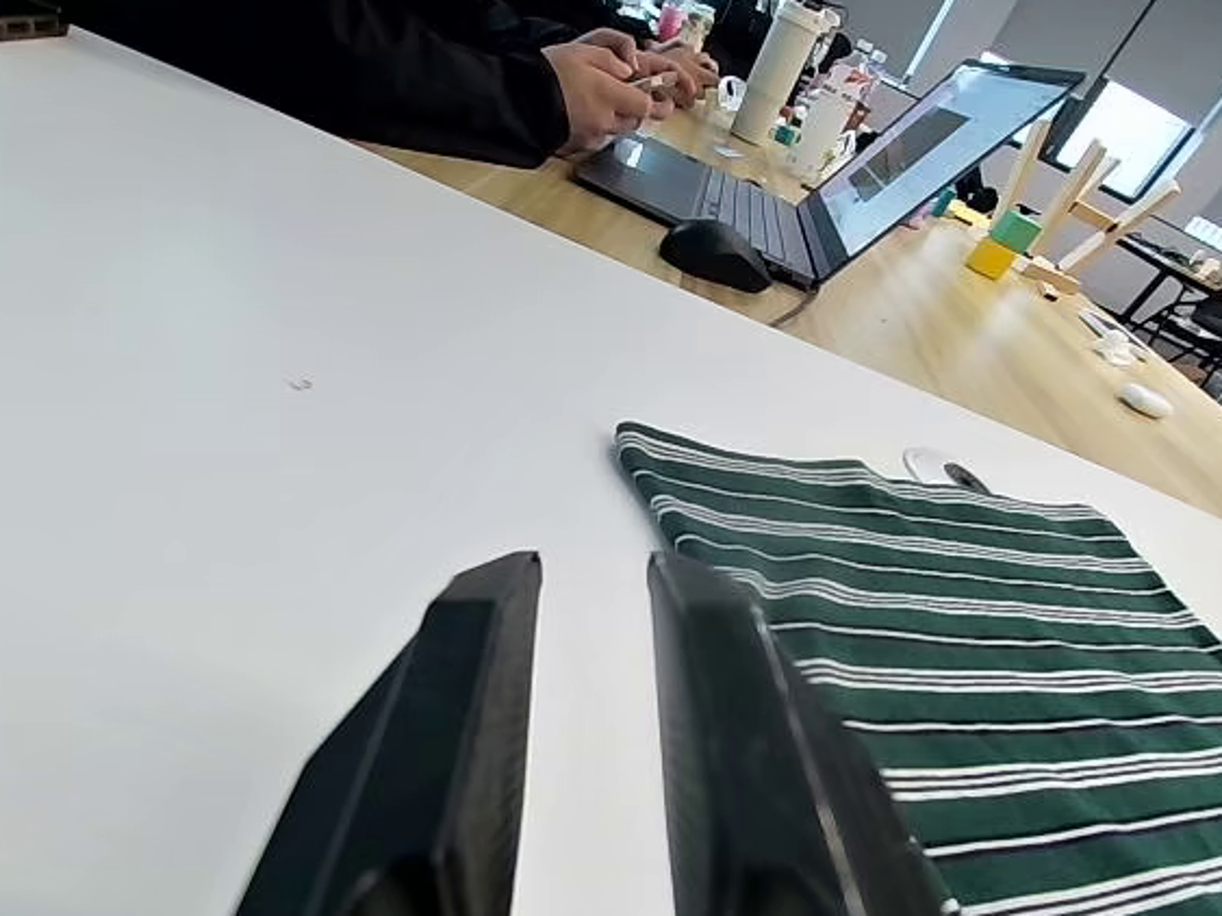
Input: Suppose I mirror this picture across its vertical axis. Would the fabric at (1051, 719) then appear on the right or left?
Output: left
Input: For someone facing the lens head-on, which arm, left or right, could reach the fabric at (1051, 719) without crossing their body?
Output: left
